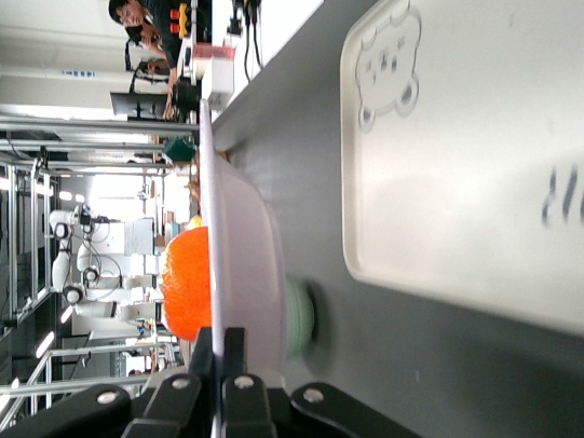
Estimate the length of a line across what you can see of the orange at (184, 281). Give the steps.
Actual span ≈ 5.3 cm
Edges: (183, 233), (187, 339)
Span in the image = √((187 − 183)² + (339 − 233)²) = 106 px
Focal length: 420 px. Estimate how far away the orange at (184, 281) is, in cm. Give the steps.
Depth = focal length × actual span / span in the image = 420 × 5.3 / 106 = 21.0 cm
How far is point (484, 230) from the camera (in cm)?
28.5
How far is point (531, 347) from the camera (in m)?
0.25
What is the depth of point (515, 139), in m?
0.26
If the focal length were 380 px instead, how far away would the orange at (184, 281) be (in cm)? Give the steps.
Depth = focal length × actual span / span in the image = 380 × 5.3 / 106 = 19.0 cm
